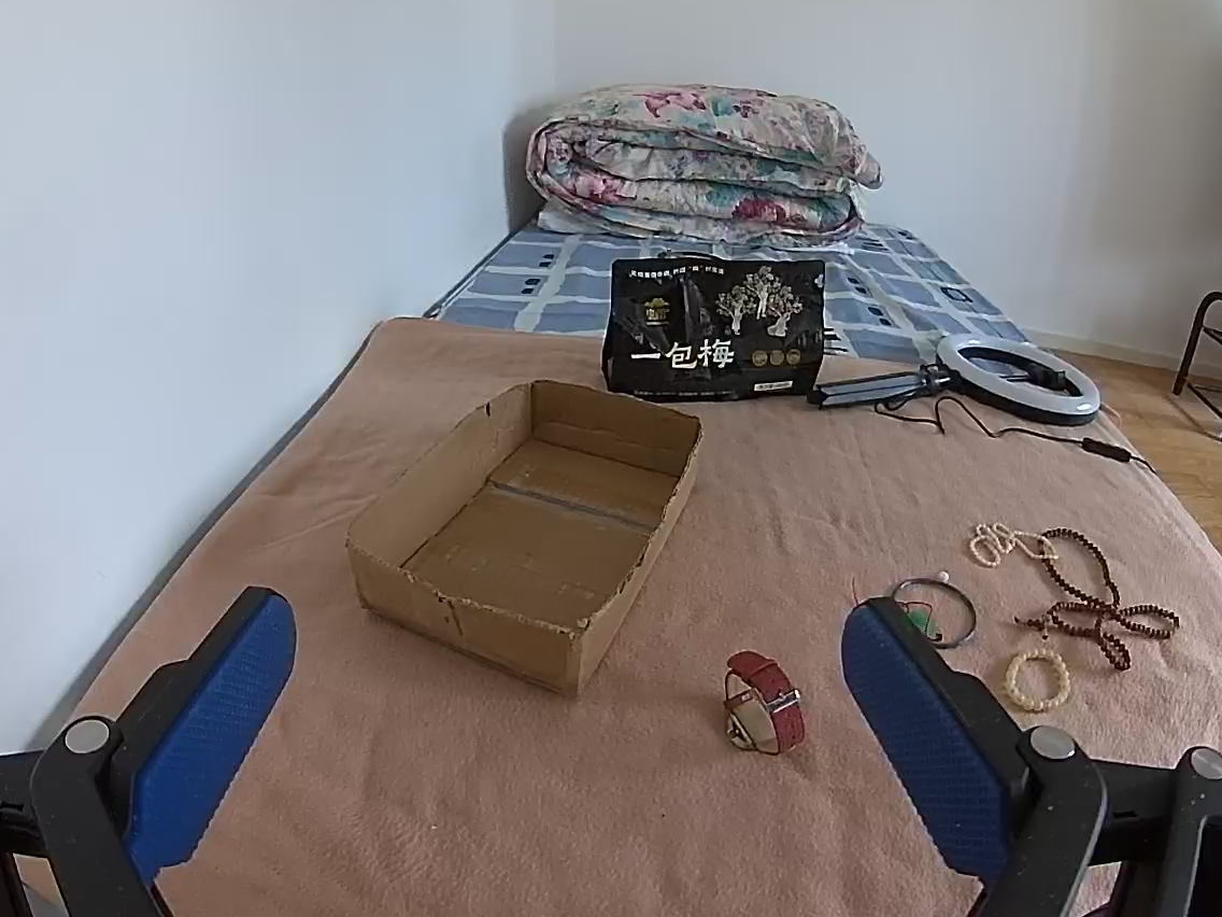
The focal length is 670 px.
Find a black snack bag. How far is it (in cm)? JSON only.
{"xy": [694, 324], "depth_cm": 67.2}
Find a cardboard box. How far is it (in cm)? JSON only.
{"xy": [520, 538], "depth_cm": 48.8}
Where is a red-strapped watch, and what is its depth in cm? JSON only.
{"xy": [765, 718], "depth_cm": 33.1}
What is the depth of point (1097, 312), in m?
1.650
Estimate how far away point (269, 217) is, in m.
0.562
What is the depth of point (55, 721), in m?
0.318
